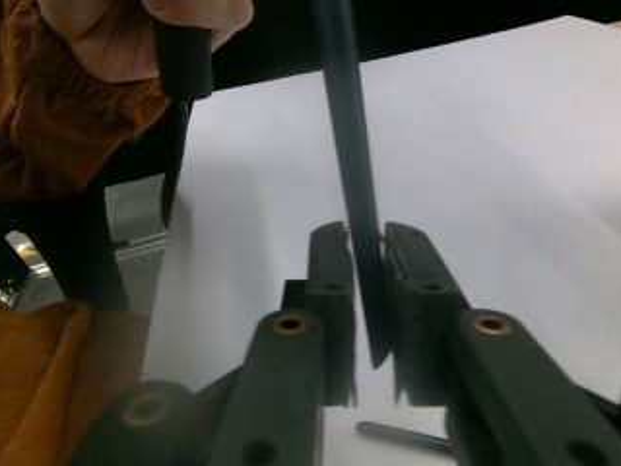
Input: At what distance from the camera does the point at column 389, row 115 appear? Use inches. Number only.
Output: 15.9
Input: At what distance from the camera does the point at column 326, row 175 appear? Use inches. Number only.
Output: 13.5
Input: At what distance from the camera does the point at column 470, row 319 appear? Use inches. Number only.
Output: 2.7
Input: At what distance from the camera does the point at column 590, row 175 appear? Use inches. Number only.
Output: 11.1
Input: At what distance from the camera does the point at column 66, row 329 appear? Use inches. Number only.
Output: 12.7
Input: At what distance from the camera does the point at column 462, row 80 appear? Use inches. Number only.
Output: 17.1
